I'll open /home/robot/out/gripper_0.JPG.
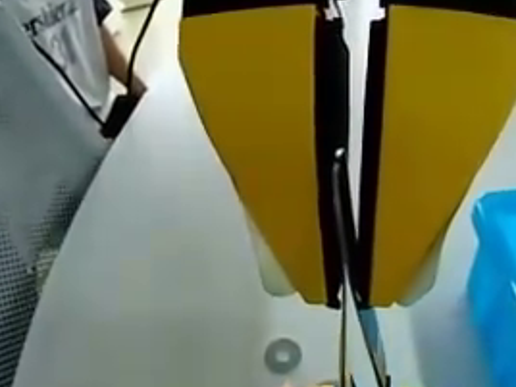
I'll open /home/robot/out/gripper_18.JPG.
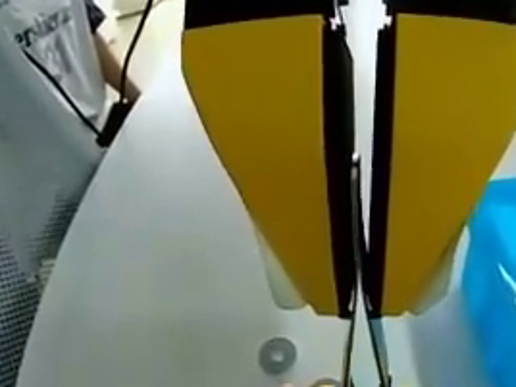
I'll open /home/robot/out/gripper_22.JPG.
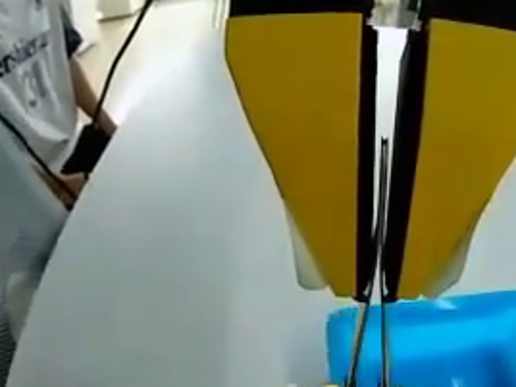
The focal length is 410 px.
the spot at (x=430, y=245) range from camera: 6.0cm
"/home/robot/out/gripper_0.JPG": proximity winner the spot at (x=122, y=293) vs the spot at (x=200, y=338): The spot at (x=200, y=338)
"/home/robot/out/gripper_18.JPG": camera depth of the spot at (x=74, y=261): 23.2cm
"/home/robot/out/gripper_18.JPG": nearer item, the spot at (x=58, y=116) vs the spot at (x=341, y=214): The spot at (x=341, y=214)
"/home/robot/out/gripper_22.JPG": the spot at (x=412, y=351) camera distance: 20.7cm
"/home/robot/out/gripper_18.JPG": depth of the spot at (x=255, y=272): 19.8cm
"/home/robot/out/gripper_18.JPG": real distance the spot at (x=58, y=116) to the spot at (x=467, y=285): 29.7cm
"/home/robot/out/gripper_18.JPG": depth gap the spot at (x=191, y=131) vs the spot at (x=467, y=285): 15.9cm
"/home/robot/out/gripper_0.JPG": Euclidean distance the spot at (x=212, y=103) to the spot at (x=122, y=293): 17.2cm
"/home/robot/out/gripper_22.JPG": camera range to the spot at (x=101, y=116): 92.6cm
